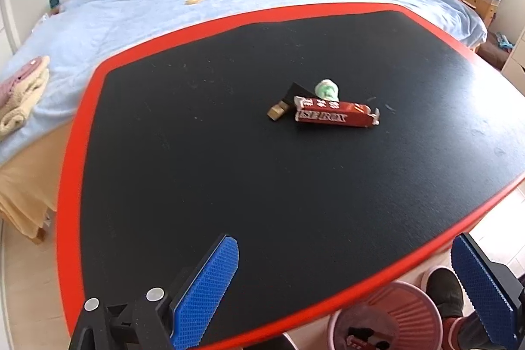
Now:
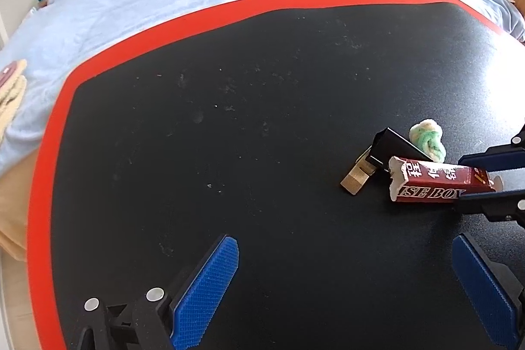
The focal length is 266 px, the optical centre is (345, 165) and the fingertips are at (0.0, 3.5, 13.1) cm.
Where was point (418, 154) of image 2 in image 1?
[315, 96]
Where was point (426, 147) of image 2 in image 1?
[322, 95]
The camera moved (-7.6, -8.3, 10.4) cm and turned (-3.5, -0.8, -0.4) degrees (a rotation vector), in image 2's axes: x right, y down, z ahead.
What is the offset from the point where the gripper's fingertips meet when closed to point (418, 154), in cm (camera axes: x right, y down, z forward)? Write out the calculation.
Same point in image 1: (315, 96)
Lens distortion: small
Without the rotation = (315, 96) rotated by (3.5, 0.8, 0.4) degrees = (319, 78)
Shift in x = 319 - 418 = -99 px
Pixels from centre = 319 - 345 = -26 px
Depth = (focal length * move right - pixels from centre * move ahead) / shift = (266 * (-7.6) - (-26) * 10.4) / (-99) = (-2021.6 - (-270.4)) / (-99) = -1751.2 / (-99) = 17.7 cm
Right of the camera ~ 5.1 cm
Down from the camera ~ -0.8 cm
Offset = (right, down, depth) - fingertips = (5.1, -0.8, 17.7) - (0.0, 3.5, 13.1) = (5.1, -4.3, 4.6) cm
Is that point where the fingertips would close? no
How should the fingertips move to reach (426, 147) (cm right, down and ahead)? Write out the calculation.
Same point in image 1: (322, 95)
Lens distortion: small
Without the rotation = (322, 95) rotated by (3.5, 0.8, 0.4) degrees = (326, 77)
Shift in x = 326 - 426 = -100 px
Pixels from centre = 326 - 345 = -19 px
Depth = (focal length * move right - pixels from centre * move ahead) / shift = (266 * (-7.6) - (-19) * 10.4) / (-100) = (-2021.6 - (-197.6)) / (-100) = -1824 / (-100) = 18.2 cm
Right of the camera ~ 5.8 cm
Down from the camera ~ -1.3 cm
Offset = (right, down, depth) - fingertips = (5.8, -1.3, 18.2) - (0.0, 3.5, 13.1) = (5.8, -4.8, 5.1) cm
Is that point where the fingertips would close? no
